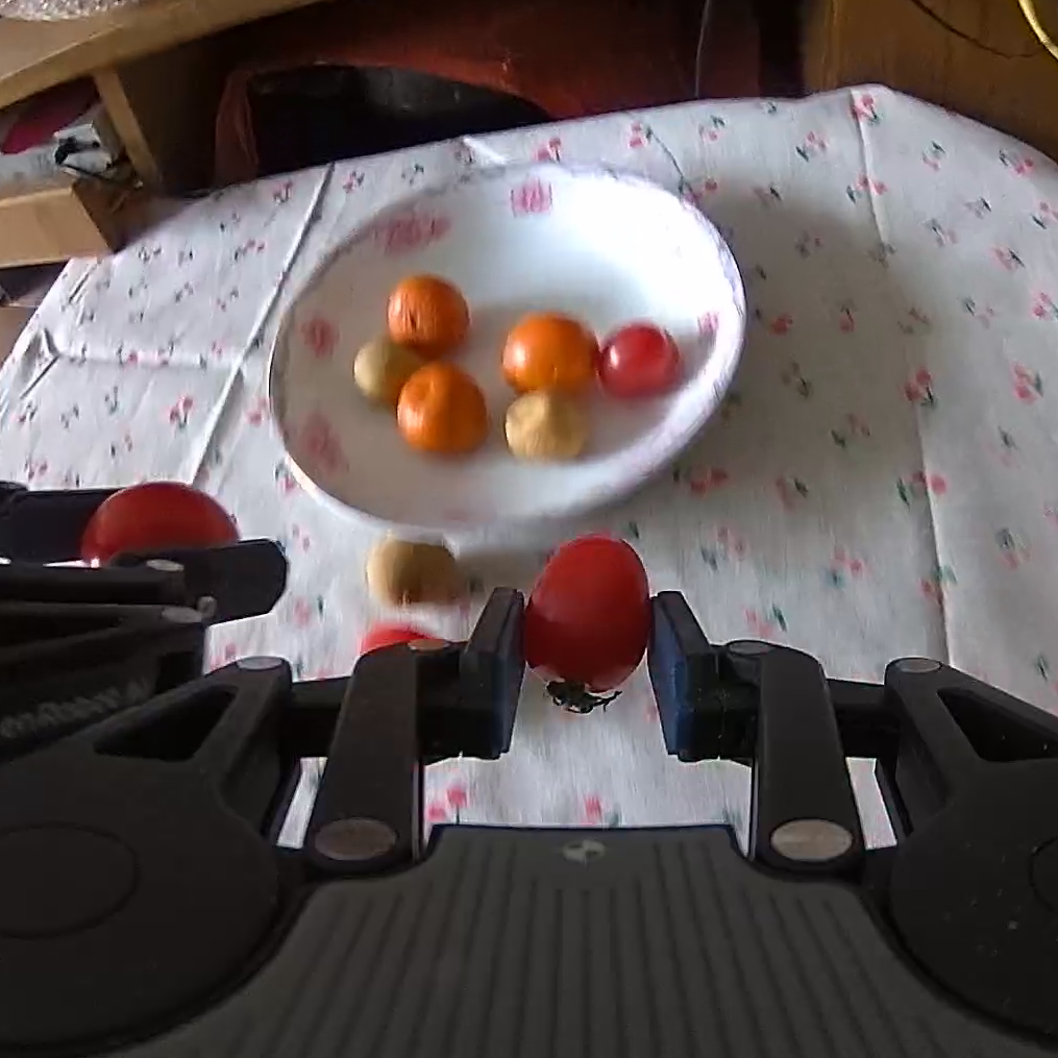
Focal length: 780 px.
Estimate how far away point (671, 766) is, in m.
0.219
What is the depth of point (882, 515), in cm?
25.4
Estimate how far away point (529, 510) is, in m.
0.262
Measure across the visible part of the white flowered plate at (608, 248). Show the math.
Physical size ≈ 18.1 cm
Edges: (284, 444), (733, 258)
Size in the image = sqrt((733 - 284)^2 + (444 - 258)^2) = 486 px
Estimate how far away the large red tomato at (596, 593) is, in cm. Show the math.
Physical size ≈ 2.9 cm
Edges: (567, 684), (615, 539)
Size in the image = sqrt((615 - 567)^2 + (684 - 539)^2) = 153 px
Distance from the camera = focal length * physical size / size in the image = 780 * 2.9 / 153 = 14.8 cm
